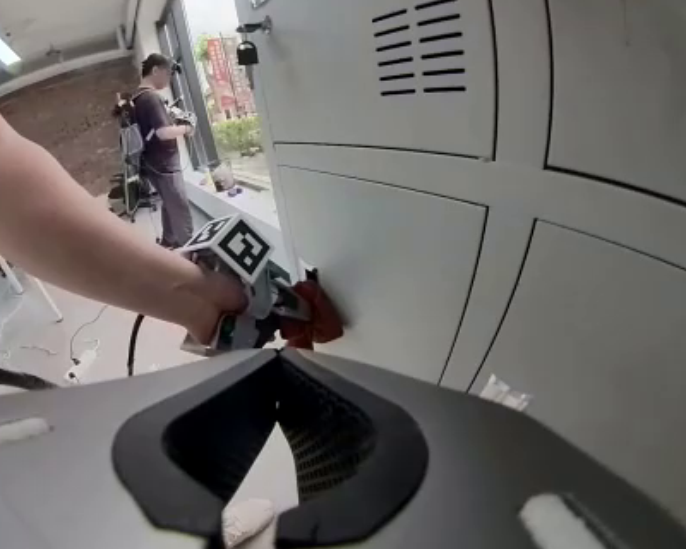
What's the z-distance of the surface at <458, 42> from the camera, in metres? 0.115 m
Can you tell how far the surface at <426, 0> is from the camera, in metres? 0.107 m
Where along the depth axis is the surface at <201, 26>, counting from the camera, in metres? 1.515 m
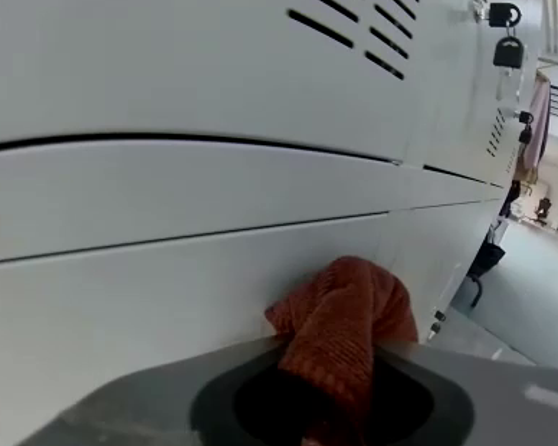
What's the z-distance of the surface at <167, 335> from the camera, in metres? 0.081 m
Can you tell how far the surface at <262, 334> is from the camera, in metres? 0.125 m
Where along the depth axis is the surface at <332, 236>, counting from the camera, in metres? 0.104 m
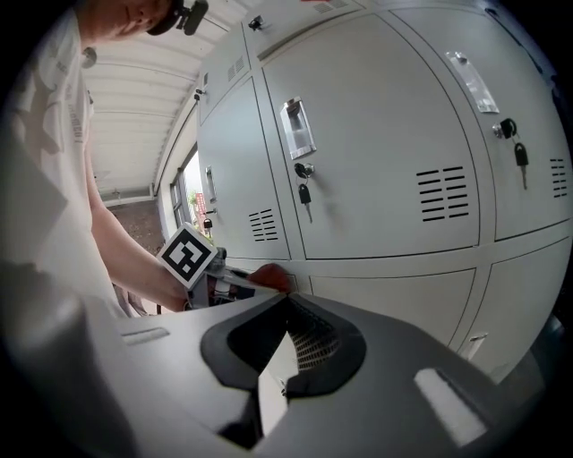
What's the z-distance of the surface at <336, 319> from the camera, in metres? 0.066 m
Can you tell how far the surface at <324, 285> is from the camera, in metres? 0.214 m
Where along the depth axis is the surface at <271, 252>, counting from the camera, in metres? 0.265 m
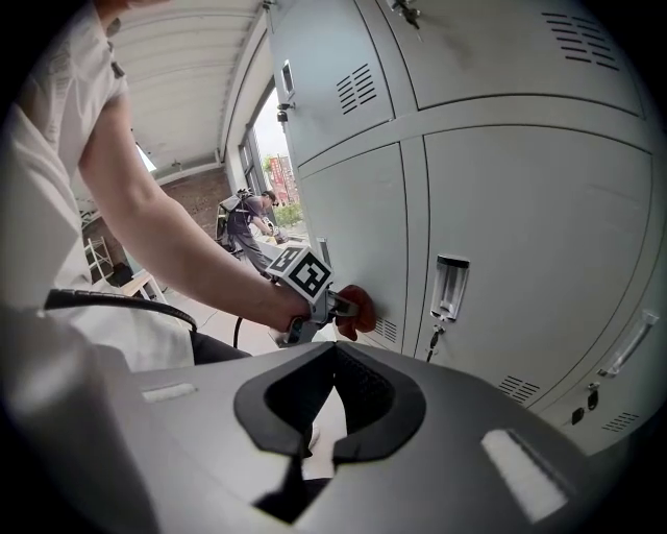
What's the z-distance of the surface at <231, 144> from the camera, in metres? 2.732 m
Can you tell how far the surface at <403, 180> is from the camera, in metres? 0.178 m
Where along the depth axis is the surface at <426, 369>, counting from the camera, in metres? 0.065 m
